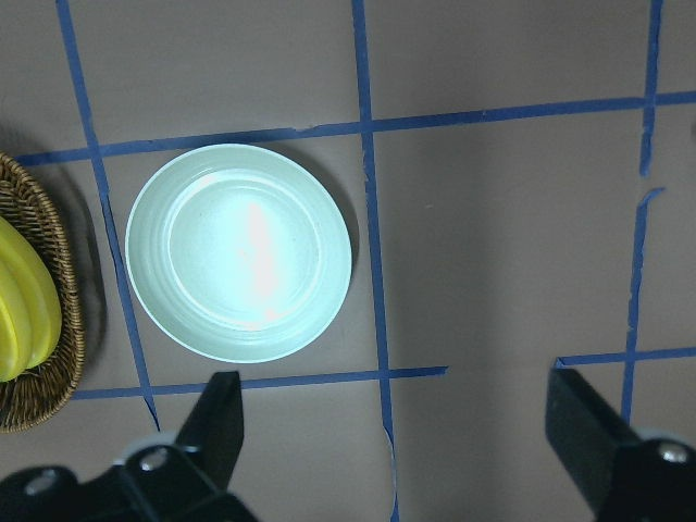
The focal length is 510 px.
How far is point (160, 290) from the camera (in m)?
0.463
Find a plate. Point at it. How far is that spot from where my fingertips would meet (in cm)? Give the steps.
Where the fingertips would meet: at (393, 382), depth ≈ 15.9 cm
Plate: at (237, 245), depth ≈ 45.9 cm
Ahead = object depth − fingertip depth = 45.9 − 15.9 = 30.0 cm
Right of the fingertips ≈ -11.9 cm
Down from the fingertips ≈ -5.1 cm
Distance = √(ahead² + right² + down²) = √(30.0² + (-11.9)² + (-5.1)²) = 32.7 cm
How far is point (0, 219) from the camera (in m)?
0.430
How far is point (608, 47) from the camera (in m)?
0.413
